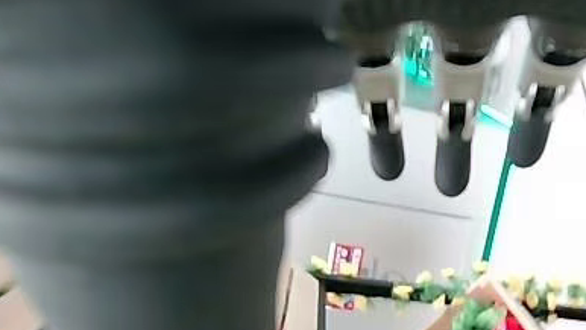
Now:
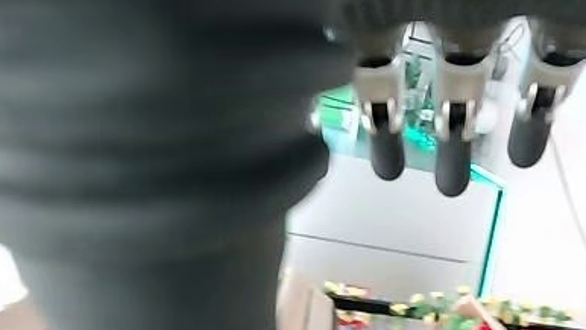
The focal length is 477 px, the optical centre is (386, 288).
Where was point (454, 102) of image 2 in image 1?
on the gripper
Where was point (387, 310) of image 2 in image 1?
[388, 294]
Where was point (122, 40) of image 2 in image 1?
on the gripper
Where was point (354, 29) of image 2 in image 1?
on the gripper
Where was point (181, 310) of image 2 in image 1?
on the gripper
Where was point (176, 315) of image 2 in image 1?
on the gripper
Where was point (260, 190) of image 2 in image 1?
on the gripper
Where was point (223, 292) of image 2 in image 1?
on the gripper
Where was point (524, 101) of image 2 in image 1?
on the gripper
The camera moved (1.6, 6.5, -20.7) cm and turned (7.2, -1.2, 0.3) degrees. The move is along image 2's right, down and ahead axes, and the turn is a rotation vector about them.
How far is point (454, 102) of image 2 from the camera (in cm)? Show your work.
Match in image 1: it moves with the camera, so can't triangulate
Depth by eye: about 16.5 cm
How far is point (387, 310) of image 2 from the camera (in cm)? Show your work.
Match in image 1: (388, 294)
Lens distortion: small
With the camera's turn undone = (388, 294) rotated by (-7.2, 1.2, -0.3) degrees = (398, 354)
Parallax in y = 354 - 310 = 44 px
Pixels from centre = 354 - 288 = 66 px
Depth = (focal length * move down - pixels from centre * move ahead) / parallax = (477 * 6.5 - 66 * (-20.7)) / 44 = (3100.5 - (-1366.2)) / 44 = 4466.7 / 44 = 101.5 cm
